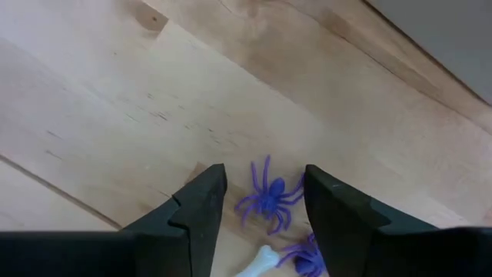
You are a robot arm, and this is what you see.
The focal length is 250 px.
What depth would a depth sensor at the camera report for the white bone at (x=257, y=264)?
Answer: The camera is 10.9 cm from the white bone at (x=257, y=264).
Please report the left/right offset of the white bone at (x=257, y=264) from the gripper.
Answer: 0.4 cm to the left to line up with the white bone at (x=257, y=264).
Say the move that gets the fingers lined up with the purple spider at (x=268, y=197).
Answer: I'd say 0.1 cm to the right and 0.8 cm down.
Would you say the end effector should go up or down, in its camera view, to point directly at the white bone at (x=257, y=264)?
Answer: Down, in the camera frame.
